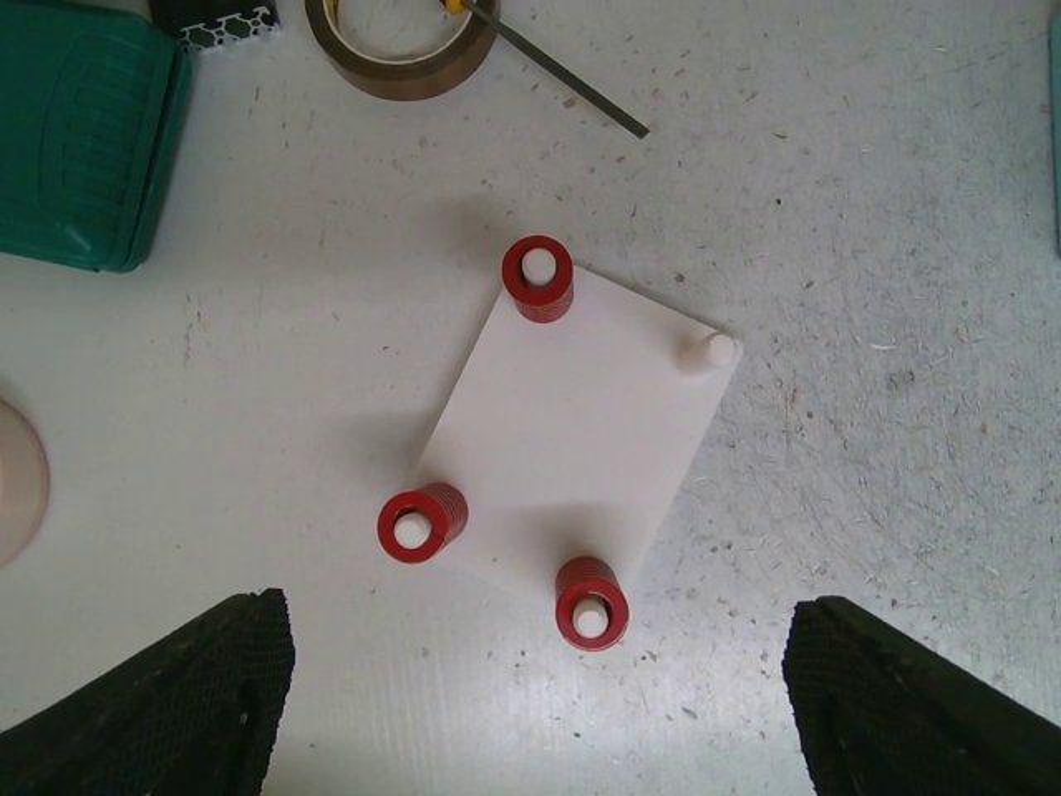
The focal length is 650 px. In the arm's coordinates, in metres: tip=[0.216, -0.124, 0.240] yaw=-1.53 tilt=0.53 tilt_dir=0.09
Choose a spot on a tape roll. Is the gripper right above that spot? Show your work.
Tape roll: at (428, 75)
Where the gripper would land: (563, 511)
Gap right in the image ≈ -0.066 m
Gap up in the image ≈ 0.219 m
Image right, in the arm's axes = (cos(yaw), sin(yaw)) = (cos(-1.53), sin(-1.53)) = (0.041, -0.999)
Image up, in the arm's axes = (-sin(yaw), cos(yaw)) = (0.999, 0.041)
Move = gap right × image right + gap up × image up = -0.066 × (0.041, -0.999) + 0.219 × (0.999, 0.041) = (0.216, 0.075) m
New position = tip + move = (0.216, -0.124) + (0.216, 0.075) = (0.432, -0.049) m
Distance to move = √(0.216² + 0.075²) = 0.229 m
Lined up (within 0.02 m)? 0.229 ≥ 0.02, so no
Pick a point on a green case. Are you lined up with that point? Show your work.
Green case: at (93, 82)
Where the gripper would land: (563, 511)
Gap right in the image ≈ -0.220 m
Gap up in the image ≈ 0.205 m
Image right, in the arm's axes = (cos(yaw), sin(yaw)) = (cos(-1.53), sin(-1.53)) = (0.041, -0.999)
Image up, in the arm's axes = (-sin(yaw), cos(yaw)) = (0.999, 0.041)
Move = gap right × image right + gap up × image up = -0.220 × (0.041, -0.999) + 0.205 × (0.999, 0.041) = (0.196, 0.228) m
New position = tip + move = (0.216, -0.124) + (0.196, 0.228) = (0.412, 0.104) m
Distance to move = √(0.196² + 0.228²) = 0.301 m
Lined up (within 0.02 m)? 0.301 ≥ 0.02, so no
